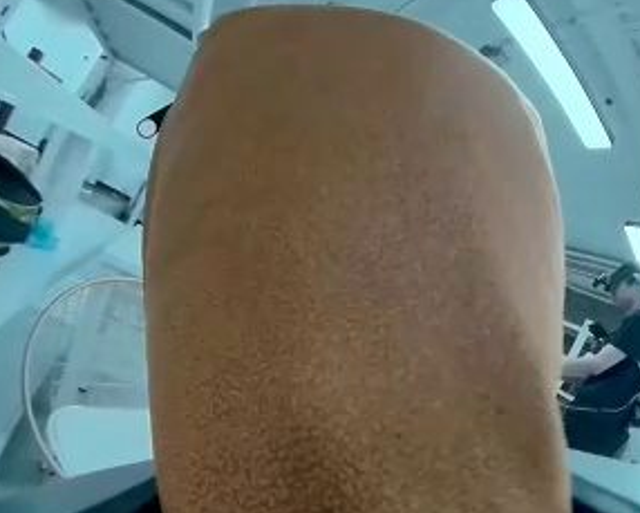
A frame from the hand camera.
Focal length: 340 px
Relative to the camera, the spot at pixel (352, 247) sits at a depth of 67 millimeters.
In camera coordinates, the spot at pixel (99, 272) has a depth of 798 millimeters.
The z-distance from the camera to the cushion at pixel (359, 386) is 58 millimeters.
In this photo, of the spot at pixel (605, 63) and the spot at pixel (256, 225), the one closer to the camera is the spot at pixel (256, 225).
